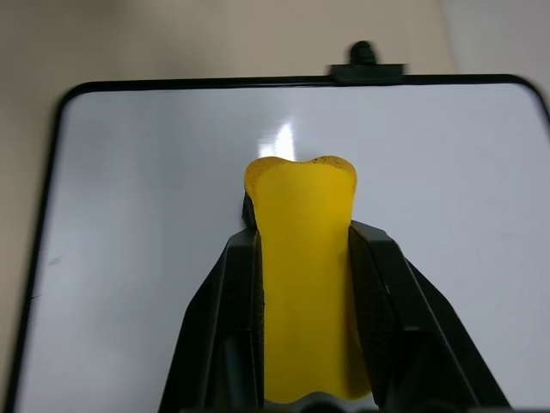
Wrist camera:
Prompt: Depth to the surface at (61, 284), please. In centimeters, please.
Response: 10.6

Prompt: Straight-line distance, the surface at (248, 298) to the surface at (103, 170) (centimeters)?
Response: 8.2

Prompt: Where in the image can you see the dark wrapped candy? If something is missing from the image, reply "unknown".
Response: unknown

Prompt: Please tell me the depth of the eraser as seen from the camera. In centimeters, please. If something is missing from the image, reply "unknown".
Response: 9.1

